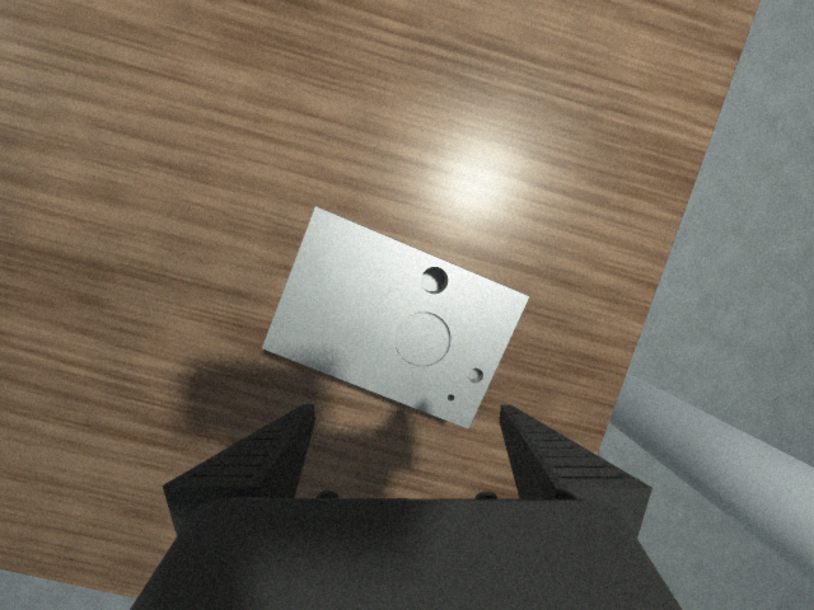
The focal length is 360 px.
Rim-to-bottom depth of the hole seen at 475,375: 0.9 centimetres
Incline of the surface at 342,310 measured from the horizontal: 0 degrees
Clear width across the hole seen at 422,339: 3.5 centimetres
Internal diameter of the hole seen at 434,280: 1.7 centimetres
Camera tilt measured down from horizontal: 83 degrees
